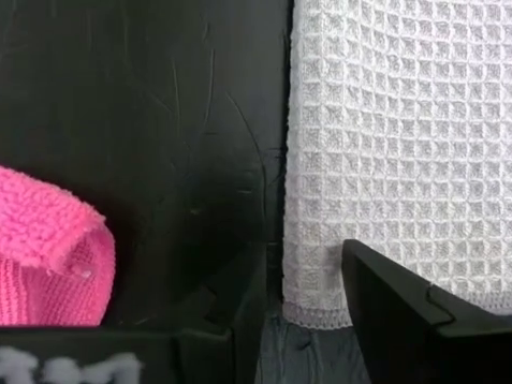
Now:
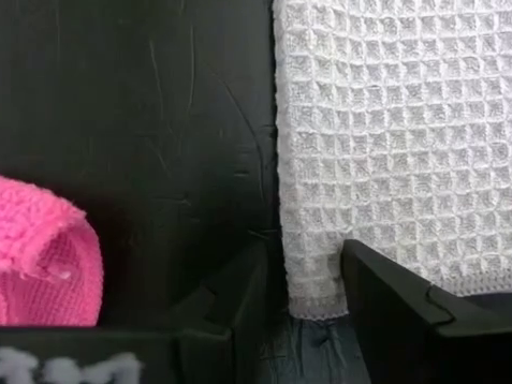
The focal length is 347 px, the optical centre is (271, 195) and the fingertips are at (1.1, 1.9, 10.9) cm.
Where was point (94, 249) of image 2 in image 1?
[110, 251]
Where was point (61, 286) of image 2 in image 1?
[76, 281]
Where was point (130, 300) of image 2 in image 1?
[134, 297]
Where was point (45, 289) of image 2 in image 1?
[60, 282]
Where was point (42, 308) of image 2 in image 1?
[55, 298]
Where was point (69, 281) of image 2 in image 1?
[85, 278]
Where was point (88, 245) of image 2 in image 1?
[105, 246]
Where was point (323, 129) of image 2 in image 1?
[330, 148]
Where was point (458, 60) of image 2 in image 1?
[465, 84]
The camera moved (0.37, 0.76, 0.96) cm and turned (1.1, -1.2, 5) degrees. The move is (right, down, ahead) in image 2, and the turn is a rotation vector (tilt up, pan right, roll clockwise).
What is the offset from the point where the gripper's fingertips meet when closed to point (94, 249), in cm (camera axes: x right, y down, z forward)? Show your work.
In image 1: (110, 251)
Lens distortion: small
Corrected for the turn = (110, 251) rotated by (-1.1, 1.2, -5) degrees = (124, 271)
Parallax in x = 124 - 94 = 30 px
Pixels from centre = 124 - 271 = -147 px
Depth = (focal length · move right - pixels from centre · move ahead) / parallax = (347 · 0.37 - (-147) · 0.96) / 30 = (128.39 - (-141.12)) / 30 = 269.51 / 30 = 9.0 cm
Right of the camera = (x - centre x) · depth / focal length = (94 - 271) · 9.0 / 347 = -4.6 cm
Down from the camera = (y - centre y) · depth / focal length = (249 - 195) · 9.0 / 347 = 1.4 cm
Offset = (right, down, depth) - fingertips = (-4.6, 1.4, 9.0) - (1.1, 1.9, 10.9) = (-5.7, -0.5, -1.9) cm
If I closed now, would that point be between the fingertips? no
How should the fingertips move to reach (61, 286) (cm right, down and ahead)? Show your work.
In image 1: (76, 281)
Lens distortion: small
Corrected for the turn = (76, 281) rotated by (-1.1, 1.2, -5) degrees = (93, 303)
Parallax in x = 93 - 61 = 32 px
Pixels from centre = 93 - 271 = -178 px
Depth = (focal length · move right - pixels from centre · move ahead) / parallax = (347 · 0.37 - (-178) · 0.96) / 32 = (128.39 - (-170.88)) / 32 = 299.27 / 32 = 9.4 cm
Right of the camera = (x - centre x) · depth / focal length = (61 - 271) · 9.4 / 347 = -5.7 cm
Down from the camera = (y - centre y) · depth / focal length = (286 - 195) · 9.4 / 347 = 2.5 cm
Offset = (right, down, depth) - fingertips = (-5.7, 2.5, 9.4) - (1.1, 1.9, 10.9) = (-6.8, 0.6, -1.5) cm
If I closed now, would that point be between the fingertips? no
